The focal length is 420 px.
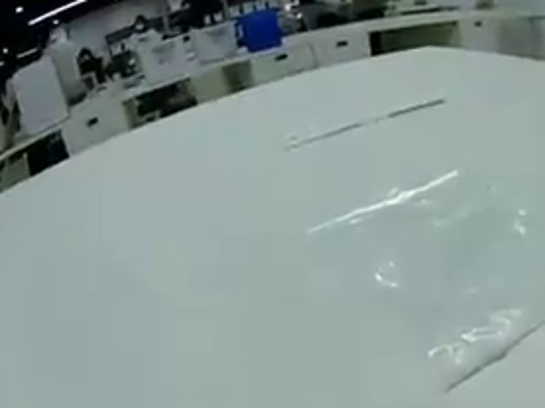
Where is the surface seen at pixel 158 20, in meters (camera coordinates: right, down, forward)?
(-2.021, -2.994, 6.268)

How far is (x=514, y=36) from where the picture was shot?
3487 mm

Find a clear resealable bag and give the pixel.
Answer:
(477, 261)

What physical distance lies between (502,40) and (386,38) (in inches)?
52.26

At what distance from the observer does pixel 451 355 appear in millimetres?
210

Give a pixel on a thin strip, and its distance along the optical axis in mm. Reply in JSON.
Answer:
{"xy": [355, 125], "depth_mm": 633}

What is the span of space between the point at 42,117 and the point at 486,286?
2.454m

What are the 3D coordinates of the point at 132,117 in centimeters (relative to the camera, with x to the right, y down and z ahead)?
(-91.3, -55.5, 253.5)

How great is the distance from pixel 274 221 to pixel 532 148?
12.47 inches

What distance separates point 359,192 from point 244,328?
8.06 inches

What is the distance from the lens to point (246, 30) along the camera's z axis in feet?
8.285

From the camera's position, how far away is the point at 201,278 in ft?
1.172

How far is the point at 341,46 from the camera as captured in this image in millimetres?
2643

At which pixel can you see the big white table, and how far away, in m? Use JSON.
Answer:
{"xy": [130, 343], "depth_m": 0.302}

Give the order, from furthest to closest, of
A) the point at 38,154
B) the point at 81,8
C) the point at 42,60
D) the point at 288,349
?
the point at 81,8 → the point at 38,154 → the point at 42,60 → the point at 288,349

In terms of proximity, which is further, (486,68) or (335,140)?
(486,68)

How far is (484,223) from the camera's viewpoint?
0.316m

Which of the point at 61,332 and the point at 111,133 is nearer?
the point at 61,332

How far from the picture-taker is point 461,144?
18.76 inches

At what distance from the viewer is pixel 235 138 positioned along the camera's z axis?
73.5 centimetres
